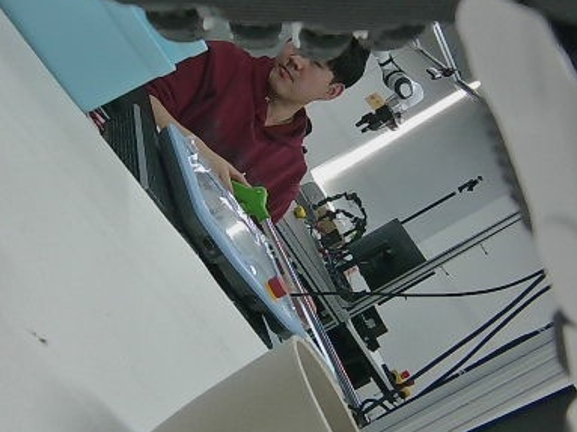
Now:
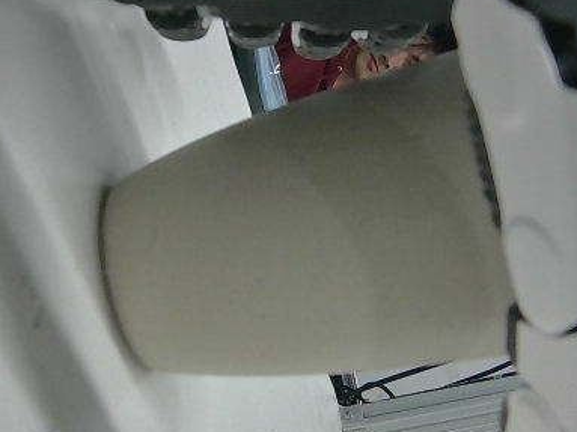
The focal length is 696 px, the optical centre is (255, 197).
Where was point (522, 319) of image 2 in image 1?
on the gripper
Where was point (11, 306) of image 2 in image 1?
out of view
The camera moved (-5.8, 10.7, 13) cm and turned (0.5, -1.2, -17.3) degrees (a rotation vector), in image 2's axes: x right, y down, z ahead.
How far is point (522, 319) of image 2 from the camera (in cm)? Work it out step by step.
In image 1: it moves with the camera, so can't triangulate
Depth by eye: about 9.6 cm
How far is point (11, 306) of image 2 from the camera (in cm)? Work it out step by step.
In image 1: out of view, so can't triangulate
Depth by eye: about 12.2 cm
